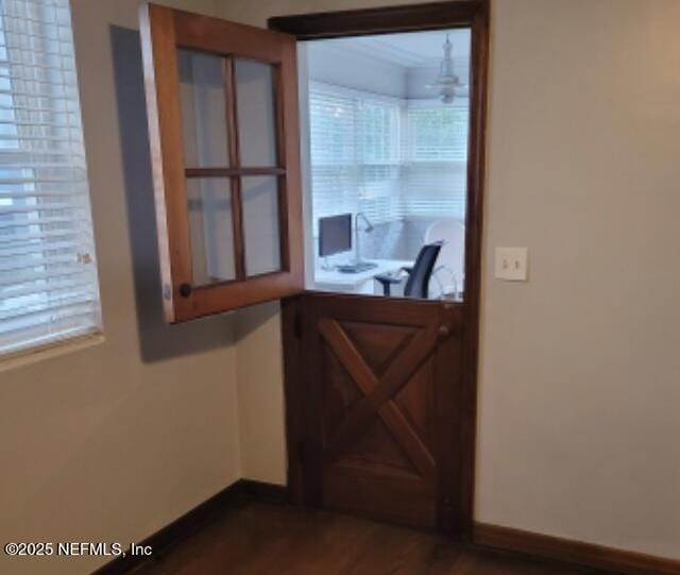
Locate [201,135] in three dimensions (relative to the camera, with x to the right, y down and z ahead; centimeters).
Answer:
(-47, -51, 206)

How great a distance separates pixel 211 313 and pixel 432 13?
130 cm

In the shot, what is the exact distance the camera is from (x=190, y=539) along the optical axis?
8.21ft

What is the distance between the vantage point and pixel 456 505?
96.7 inches

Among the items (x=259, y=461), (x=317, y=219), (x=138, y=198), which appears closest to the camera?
(x=138, y=198)

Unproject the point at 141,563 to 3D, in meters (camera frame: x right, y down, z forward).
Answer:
(-0.75, 1.05, 2.31)

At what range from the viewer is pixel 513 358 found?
227 centimetres

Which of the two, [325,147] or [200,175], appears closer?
[200,175]

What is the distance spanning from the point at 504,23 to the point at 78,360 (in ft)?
5.96

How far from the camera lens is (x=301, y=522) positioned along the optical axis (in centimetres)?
262

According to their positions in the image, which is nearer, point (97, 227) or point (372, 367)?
point (97, 227)

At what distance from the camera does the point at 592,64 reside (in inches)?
78.2

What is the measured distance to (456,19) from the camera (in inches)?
83.4

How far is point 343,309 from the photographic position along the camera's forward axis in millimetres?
2520

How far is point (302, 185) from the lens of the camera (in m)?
2.51

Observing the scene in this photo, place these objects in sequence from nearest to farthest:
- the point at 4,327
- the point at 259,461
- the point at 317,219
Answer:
the point at 4,327
the point at 259,461
the point at 317,219

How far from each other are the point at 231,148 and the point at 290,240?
1.43ft

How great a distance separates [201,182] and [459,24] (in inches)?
41.6

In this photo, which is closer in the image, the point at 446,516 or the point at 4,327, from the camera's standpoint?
the point at 4,327

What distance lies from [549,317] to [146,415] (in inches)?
60.5

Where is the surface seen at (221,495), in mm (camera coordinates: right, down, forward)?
(-534, 938, 2740)

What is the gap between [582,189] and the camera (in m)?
2.07

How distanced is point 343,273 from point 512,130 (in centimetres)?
223
